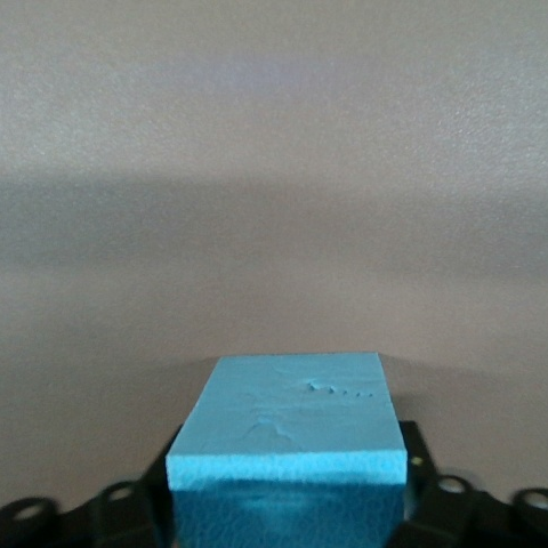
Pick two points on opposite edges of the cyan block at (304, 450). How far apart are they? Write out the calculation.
Physical size ~ 5.9 cm
Opposite edges: (170, 450), (404, 450)
Size in pixels = 404 - 170 = 234 px
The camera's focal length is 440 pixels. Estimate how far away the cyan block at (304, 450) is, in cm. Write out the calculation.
Distance from the camera = focal length * physical size / size in pixels = 440 * 5.9 / 234 = 11.1 cm
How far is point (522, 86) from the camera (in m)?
0.15
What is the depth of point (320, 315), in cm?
16.3
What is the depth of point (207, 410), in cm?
13.0
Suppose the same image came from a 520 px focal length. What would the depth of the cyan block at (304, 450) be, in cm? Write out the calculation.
Distance from the camera = focal length * physical size / size in pixels = 520 * 5.9 / 234 = 13.1 cm
